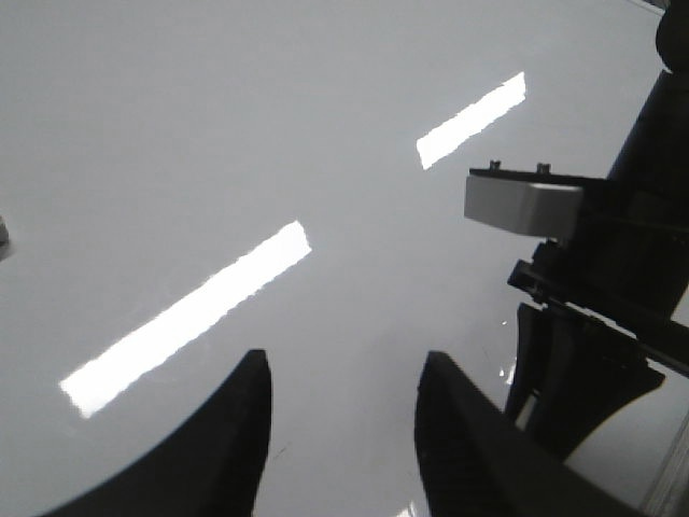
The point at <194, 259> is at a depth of 39.0 cm.
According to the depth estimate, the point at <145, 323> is 35.7 cm from the camera.
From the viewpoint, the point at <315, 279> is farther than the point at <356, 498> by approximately 8.4 cm.
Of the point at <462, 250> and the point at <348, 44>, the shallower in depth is the point at <462, 250>.
